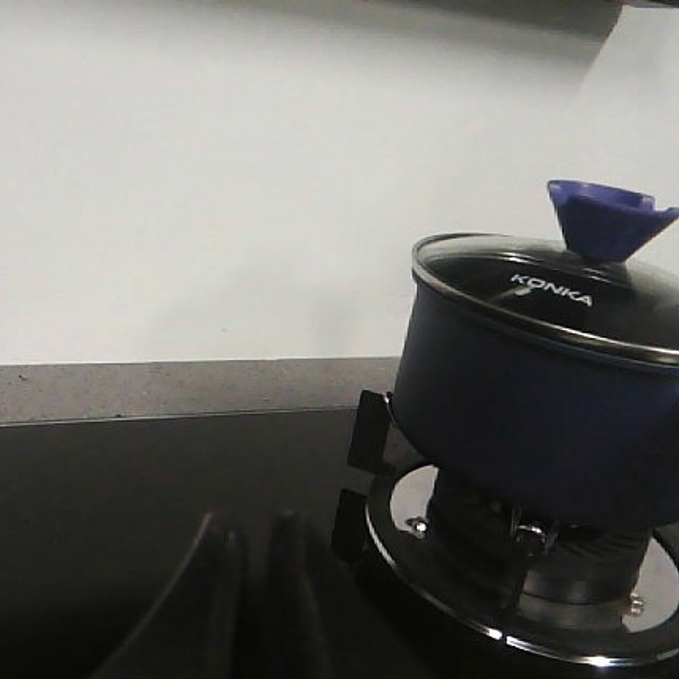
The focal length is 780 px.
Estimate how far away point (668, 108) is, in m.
0.668
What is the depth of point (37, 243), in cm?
53.3
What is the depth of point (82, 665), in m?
0.317
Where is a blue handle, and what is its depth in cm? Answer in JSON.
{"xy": [608, 221], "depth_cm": 35.1}
